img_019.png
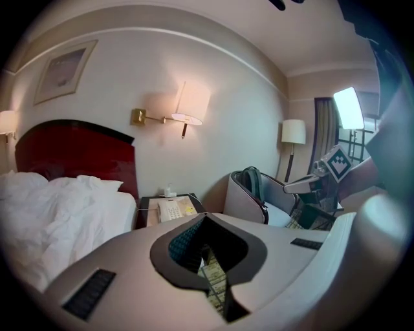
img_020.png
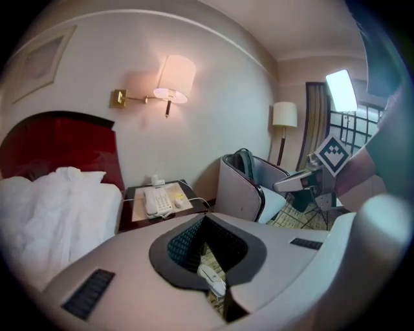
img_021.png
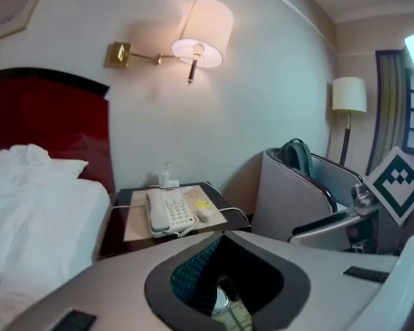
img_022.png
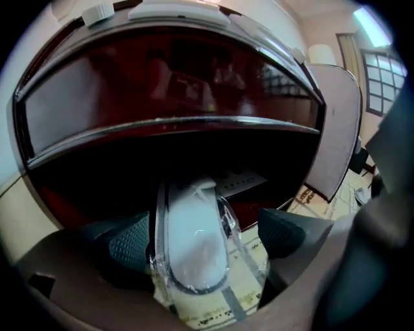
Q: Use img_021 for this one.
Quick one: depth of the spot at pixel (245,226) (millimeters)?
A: 474 millimetres
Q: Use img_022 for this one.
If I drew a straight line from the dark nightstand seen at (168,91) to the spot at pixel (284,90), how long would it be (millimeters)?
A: 100 millimetres
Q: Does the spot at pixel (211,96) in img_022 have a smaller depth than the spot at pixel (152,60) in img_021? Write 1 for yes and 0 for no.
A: 1
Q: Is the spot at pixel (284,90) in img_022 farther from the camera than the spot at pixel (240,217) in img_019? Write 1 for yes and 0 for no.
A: 0
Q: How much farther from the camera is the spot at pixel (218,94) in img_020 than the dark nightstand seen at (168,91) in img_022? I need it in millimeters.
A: 846 millimetres
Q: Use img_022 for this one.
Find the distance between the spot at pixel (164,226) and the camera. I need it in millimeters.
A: 93 millimetres
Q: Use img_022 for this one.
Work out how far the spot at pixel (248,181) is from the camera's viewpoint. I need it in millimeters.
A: 284 millimetres
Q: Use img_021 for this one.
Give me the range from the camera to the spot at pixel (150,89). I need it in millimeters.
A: 632 millimetres
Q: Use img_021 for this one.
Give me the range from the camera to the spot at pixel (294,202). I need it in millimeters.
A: 621 millimetres
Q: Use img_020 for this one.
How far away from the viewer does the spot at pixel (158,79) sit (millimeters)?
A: 466 millimetres
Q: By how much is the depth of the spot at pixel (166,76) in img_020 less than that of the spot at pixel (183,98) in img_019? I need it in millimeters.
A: 134 millimetres
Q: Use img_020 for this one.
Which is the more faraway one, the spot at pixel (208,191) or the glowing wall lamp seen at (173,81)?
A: the spot at pixel (208,191)
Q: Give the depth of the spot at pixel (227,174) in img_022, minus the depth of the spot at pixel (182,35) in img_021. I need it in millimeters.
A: -111 millimetres
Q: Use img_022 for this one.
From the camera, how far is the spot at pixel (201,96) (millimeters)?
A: 48 millimetres
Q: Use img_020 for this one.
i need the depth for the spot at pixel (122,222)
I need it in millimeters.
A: 382 millimetres
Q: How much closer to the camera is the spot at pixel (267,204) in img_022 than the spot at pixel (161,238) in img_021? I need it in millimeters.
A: 199 millimetres
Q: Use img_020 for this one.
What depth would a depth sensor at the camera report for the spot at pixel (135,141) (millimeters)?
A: 647 millimetres
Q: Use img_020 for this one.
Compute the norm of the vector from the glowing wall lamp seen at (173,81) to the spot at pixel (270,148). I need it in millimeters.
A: 2064 millimetres
